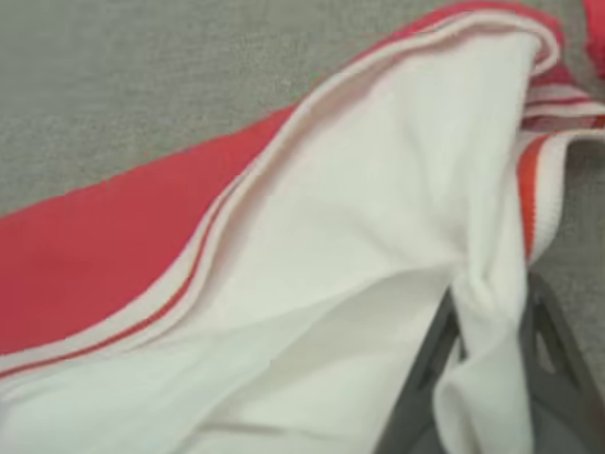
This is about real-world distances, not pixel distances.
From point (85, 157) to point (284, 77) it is 2.8 in.
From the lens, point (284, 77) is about 7.8 in away.
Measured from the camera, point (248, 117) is 7.7 in away.
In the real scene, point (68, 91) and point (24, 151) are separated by 1.0 in, point to point.
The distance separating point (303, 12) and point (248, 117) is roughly 1.6 in.
